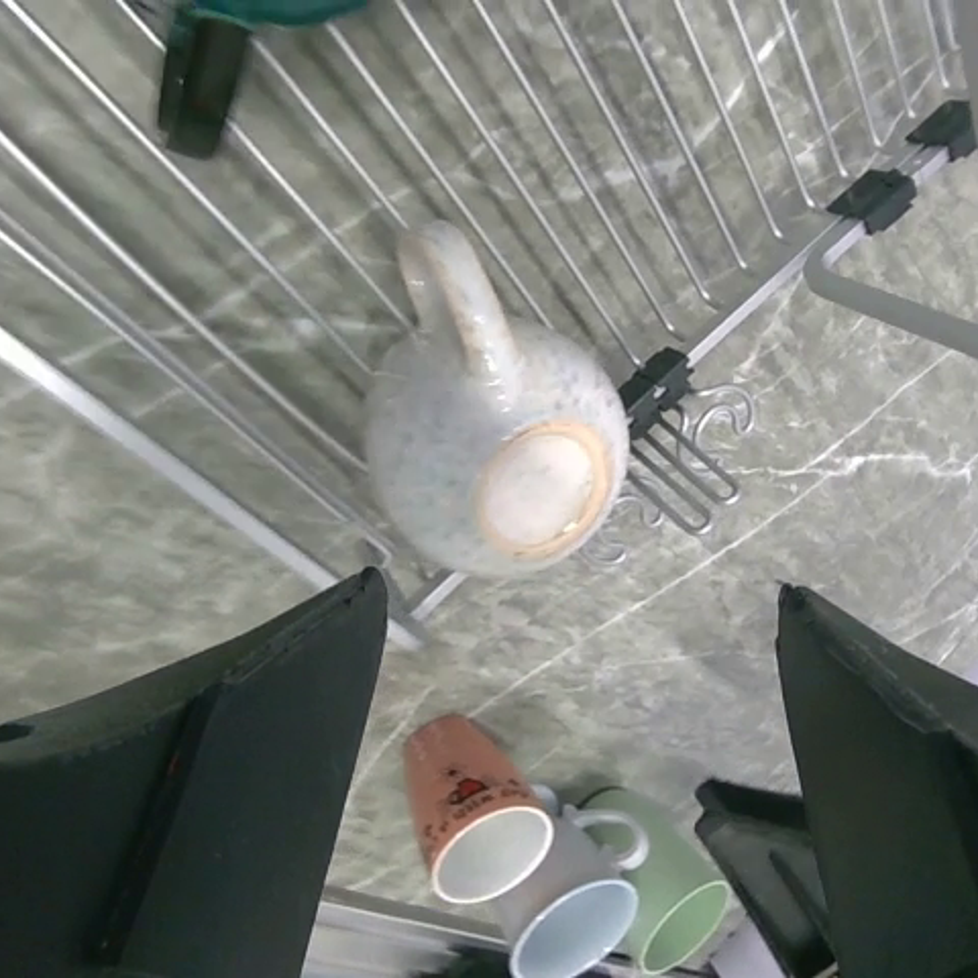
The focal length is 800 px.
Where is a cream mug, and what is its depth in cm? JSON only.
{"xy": [496, 422], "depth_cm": 25.9}
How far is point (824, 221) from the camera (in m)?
0.376
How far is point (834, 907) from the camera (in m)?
0.106
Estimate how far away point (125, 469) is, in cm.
33.0
